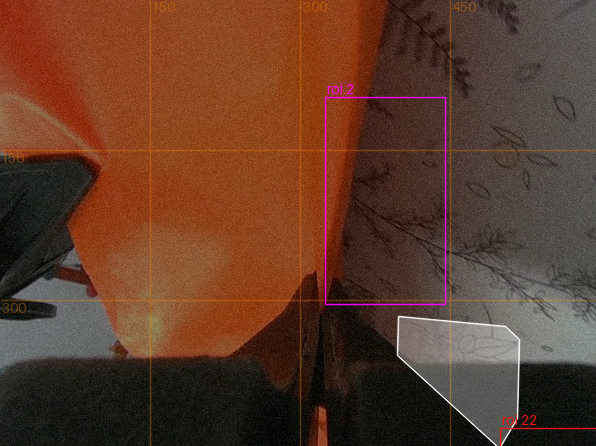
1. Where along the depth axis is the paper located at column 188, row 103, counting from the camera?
Approximately 18.4cm.
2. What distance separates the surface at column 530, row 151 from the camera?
Around 11.1cm.
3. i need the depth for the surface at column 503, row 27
The depth is 10.5cm.
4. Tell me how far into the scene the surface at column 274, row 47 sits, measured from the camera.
It's roughly 15.2cm from the lens.
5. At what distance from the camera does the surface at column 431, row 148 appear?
Its depth is about 13.5cm.
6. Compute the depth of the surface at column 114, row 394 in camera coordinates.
Depth: 3.4cm.
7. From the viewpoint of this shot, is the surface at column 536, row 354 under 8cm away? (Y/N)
N
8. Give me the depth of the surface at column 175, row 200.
20.9cm from the camera.
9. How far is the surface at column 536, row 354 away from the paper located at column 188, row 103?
15.4cm or so.
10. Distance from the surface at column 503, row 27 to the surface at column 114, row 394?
~11.1cm
